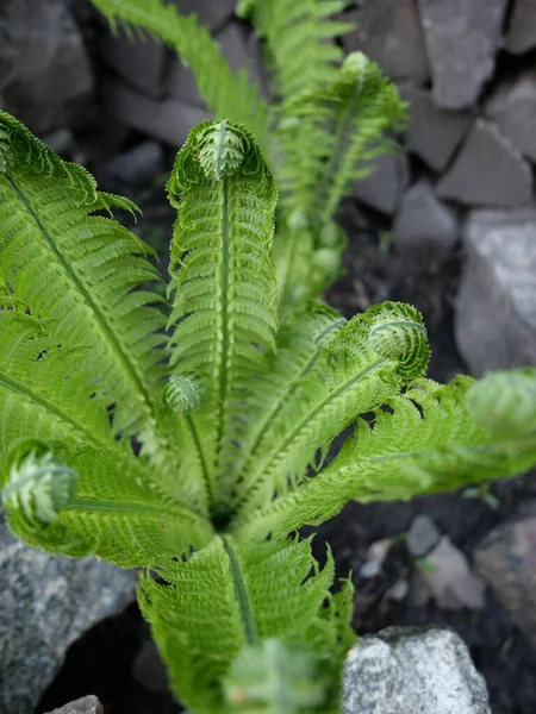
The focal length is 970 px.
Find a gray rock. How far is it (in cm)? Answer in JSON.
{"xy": [412, 675], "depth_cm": 69.1}
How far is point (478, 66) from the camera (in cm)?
103.5
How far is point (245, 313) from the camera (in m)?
0.737
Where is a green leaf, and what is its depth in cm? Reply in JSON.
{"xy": [222, 279], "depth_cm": 71.1}
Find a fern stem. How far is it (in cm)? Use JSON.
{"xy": [225, 323], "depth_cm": 73.7}
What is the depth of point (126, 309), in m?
0.749
